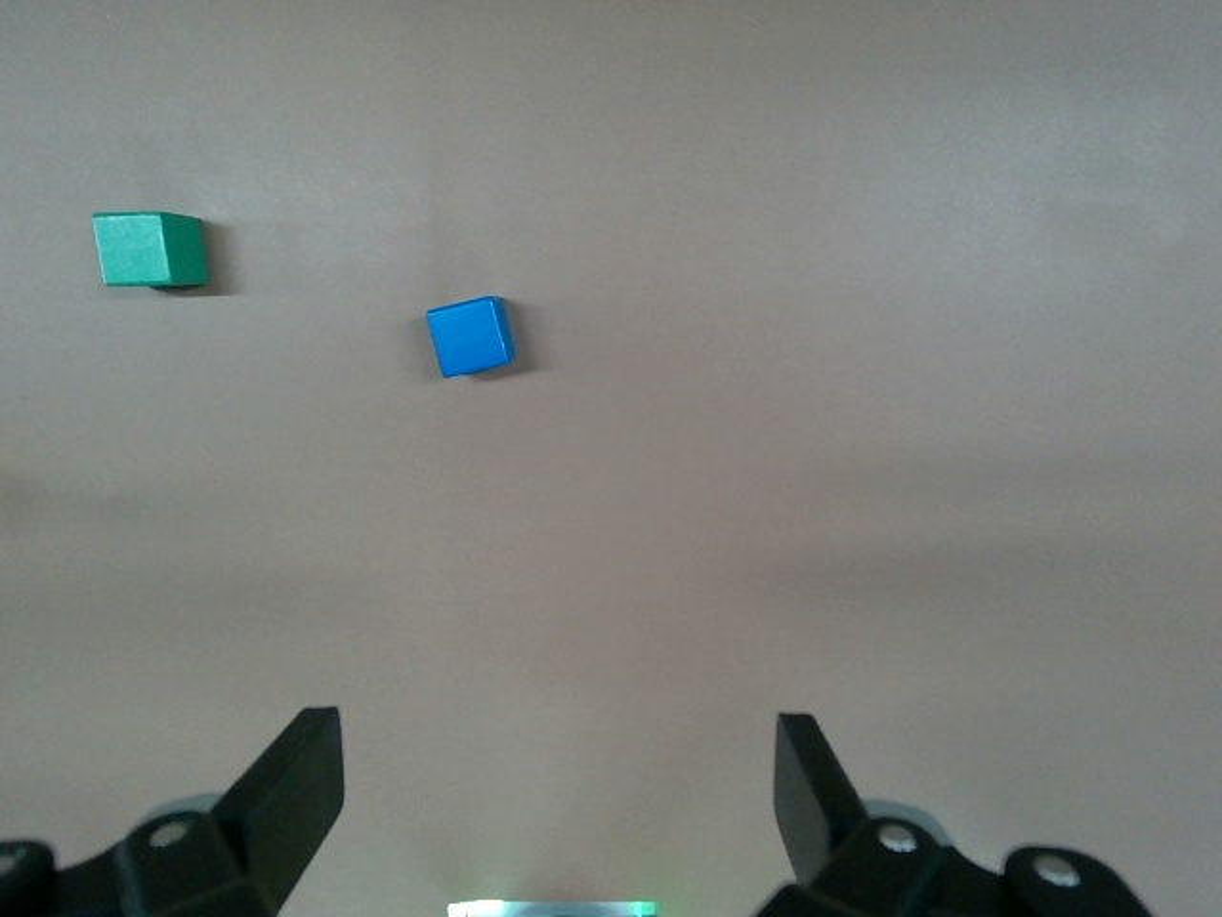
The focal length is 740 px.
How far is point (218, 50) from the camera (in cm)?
52.9
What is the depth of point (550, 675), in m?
0.633
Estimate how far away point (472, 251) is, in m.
0.560
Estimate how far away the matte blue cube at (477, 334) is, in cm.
53.1
